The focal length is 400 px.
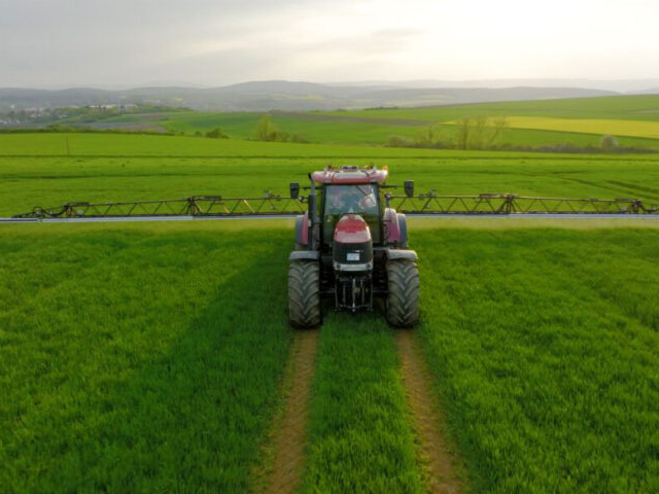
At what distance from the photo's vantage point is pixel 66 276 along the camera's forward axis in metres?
10.6

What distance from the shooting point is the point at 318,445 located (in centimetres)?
501

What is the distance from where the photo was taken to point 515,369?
6.31 m

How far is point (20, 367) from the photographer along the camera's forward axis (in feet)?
21.7

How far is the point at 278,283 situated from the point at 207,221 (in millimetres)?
5936

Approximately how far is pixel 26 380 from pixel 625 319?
1074cm

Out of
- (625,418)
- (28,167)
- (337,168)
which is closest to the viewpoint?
(625,418)

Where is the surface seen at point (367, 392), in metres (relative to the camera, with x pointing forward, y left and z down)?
(5.90, -0.55, 2.14)

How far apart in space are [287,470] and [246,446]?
599 mm

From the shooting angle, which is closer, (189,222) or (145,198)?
(189,222)

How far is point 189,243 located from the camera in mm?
12993

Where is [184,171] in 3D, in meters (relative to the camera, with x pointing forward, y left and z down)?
(30.46, 10.96, -5.74)

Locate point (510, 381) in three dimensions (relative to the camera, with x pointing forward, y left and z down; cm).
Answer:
(605, -273, 203)

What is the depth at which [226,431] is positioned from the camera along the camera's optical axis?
207 inches

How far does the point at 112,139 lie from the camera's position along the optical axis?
2225 inches

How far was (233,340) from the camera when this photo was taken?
740 cm

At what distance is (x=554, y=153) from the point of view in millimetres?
45864

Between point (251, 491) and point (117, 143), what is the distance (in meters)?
56.5

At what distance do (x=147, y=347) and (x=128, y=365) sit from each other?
541mm

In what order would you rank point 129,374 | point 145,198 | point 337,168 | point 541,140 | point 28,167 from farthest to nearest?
point 541,140
point 28,167
point 145,198
point 337,168
point 129,374

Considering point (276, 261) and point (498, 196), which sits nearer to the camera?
point (276, 261)

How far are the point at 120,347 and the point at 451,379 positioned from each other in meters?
5.69

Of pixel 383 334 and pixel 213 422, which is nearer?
pixel 213 422
